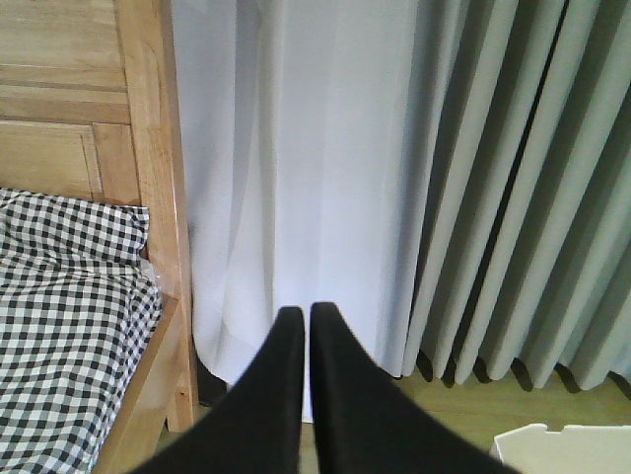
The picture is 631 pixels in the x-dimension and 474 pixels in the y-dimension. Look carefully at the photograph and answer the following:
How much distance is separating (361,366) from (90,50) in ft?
2.55

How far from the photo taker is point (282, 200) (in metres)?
0.90

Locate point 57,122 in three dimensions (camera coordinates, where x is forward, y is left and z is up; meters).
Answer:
(0.794, 0.401, 0.152)

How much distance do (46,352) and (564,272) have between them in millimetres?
1097

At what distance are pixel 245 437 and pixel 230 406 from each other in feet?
0.03

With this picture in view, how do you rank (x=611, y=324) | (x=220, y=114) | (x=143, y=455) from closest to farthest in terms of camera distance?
(x=143, y=455), (x=220, y=114), (x=611, y=324)

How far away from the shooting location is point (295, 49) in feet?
2.65

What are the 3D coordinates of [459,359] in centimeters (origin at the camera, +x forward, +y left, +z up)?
(126.0, -39.3, -36.5)

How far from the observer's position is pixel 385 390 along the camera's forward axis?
0.263ft

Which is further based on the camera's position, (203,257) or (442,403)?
(442,403)

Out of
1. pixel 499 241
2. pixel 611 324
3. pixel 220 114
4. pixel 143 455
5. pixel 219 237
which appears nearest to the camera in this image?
pixel 143 455

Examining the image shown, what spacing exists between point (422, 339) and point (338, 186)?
60.7 centimetres

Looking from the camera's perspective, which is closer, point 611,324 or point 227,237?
point 227,237

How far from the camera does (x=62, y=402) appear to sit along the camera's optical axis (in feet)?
1.94

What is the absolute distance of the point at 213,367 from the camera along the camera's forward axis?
3.341 feet

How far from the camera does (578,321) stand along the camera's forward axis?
49.57 inches

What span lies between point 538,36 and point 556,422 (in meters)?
0.94

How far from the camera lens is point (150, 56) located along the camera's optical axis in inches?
28.93

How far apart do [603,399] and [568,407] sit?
0.11 metres

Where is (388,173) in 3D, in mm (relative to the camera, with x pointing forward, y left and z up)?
(914, -155, 82)

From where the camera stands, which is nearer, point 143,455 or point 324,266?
point 143,455

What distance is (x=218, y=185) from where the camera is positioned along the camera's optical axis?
0.96 metres

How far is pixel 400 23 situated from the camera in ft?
2.65
